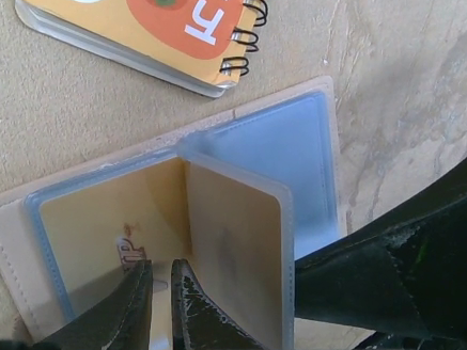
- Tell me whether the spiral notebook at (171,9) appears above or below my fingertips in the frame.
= above
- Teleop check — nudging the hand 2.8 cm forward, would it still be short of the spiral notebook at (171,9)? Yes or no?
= yes
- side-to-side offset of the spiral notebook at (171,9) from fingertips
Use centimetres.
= 0.4 to the right
